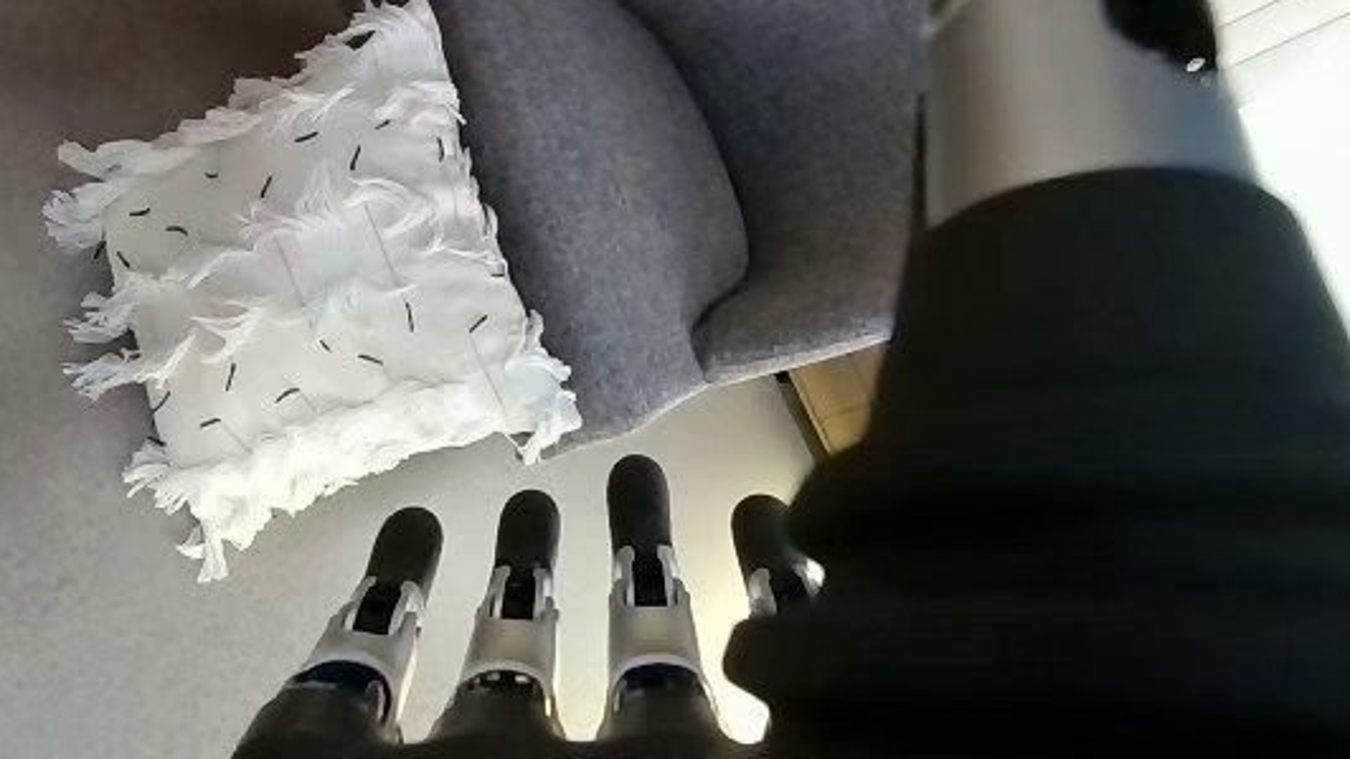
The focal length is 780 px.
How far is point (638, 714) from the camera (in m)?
0.10
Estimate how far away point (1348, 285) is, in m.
1.83
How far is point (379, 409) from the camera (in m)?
0.68
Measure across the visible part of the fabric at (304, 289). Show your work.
Actual size ~ 42.3 cm
Opposite edges: (73, 377), (493, 218)
Apparent size = sqrt((493 - 73)**2 + (377 - 218)**2) = 449 px
